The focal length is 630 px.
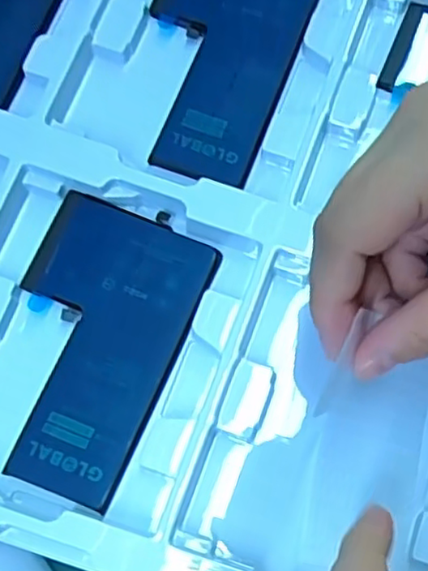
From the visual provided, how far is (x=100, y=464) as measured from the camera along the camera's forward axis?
8.83 inches

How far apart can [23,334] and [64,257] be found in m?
0.034

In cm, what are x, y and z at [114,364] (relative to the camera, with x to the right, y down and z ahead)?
(-3.6, 3.1, 24.0)

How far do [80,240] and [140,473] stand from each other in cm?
9.5

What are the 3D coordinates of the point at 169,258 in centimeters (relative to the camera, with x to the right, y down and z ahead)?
(-1.6, -0.8, 25.5)

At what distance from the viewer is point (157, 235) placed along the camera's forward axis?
26.0 centimetres

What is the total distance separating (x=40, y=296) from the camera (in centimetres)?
25.3

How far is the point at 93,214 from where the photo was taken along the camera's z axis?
26.7 centimetres

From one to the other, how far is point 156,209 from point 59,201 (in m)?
0.038

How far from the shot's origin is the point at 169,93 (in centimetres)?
28.7

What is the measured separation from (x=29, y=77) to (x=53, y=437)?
0.491 ft

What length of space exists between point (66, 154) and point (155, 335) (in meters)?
0.079

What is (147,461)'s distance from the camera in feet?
0.731

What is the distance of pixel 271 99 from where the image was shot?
27.6 cm

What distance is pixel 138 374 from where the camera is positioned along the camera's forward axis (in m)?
0.238

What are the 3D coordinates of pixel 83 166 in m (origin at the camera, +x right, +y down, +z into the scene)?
(-0.048, -0.042, 0.265)

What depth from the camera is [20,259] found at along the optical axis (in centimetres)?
25.9

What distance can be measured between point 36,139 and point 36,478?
13.0 cm
